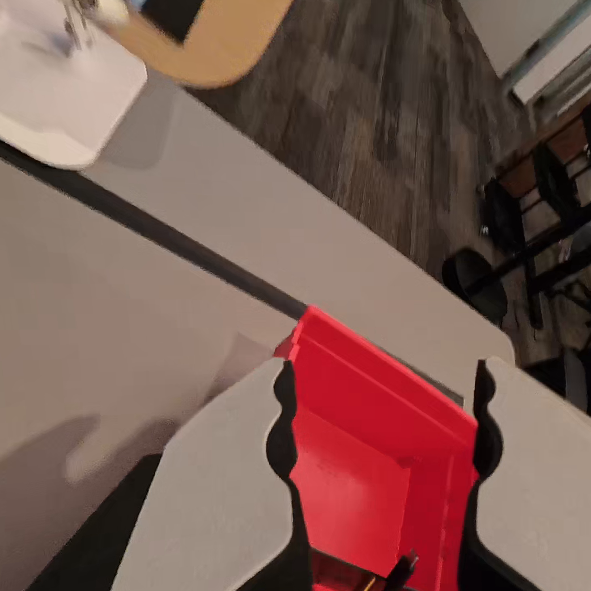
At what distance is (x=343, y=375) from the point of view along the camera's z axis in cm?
35.4

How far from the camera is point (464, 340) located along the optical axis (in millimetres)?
586

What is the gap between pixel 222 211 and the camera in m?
0.463

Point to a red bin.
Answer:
(364, 479)

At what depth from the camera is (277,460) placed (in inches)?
3.67

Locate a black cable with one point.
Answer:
(399, 574)

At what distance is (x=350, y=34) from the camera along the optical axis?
2539 millimetres

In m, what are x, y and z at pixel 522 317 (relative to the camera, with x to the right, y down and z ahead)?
(1.222, 0.122, 2.251)

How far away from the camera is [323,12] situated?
246.4 centimetres

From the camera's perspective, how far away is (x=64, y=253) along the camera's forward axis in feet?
1.197

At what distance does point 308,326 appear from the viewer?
1.065ft

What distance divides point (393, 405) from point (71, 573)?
31.9cm

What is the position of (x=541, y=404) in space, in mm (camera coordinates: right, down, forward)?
(57, 25, 93)
